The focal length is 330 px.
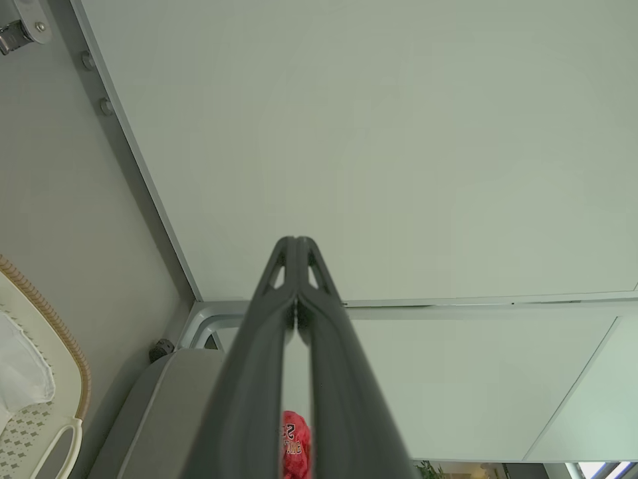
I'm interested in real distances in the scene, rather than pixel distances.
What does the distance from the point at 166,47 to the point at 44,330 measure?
21.52 inches

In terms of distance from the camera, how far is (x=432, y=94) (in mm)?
641

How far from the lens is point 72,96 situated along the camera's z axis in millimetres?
652

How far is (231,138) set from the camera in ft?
2.281

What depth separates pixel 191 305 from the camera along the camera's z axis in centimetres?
101.7

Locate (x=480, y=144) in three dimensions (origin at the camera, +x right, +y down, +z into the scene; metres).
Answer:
(0.327, -0.192, 0.687)

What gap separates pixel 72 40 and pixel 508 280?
45.31 inches

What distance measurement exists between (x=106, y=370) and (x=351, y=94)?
787mm

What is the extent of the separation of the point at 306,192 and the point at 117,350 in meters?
0.582

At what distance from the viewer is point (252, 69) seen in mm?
628

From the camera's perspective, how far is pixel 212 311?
3.135 feet

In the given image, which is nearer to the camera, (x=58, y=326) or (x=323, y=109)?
(x=58, y=326)

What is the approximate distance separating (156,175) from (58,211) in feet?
0.731

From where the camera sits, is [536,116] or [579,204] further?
[579,204]

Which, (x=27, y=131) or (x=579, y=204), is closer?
(x=27, y=131)

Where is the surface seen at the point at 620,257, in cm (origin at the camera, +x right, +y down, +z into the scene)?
(71.5, 4.2, 79.6)

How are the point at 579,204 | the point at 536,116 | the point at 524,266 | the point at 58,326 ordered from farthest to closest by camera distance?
the point at 524,266
the point at 579,204
the point at 536,116
the point at 58,326

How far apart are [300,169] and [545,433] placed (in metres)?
1.274

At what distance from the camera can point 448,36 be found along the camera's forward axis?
23.19 inches

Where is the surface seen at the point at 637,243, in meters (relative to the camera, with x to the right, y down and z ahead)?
(0.735, 0.009, 0.774)

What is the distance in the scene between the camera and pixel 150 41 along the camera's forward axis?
23.46 inches

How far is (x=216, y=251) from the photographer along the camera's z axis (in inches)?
33.37

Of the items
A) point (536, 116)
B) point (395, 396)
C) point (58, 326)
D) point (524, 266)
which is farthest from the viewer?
point (395, 396)
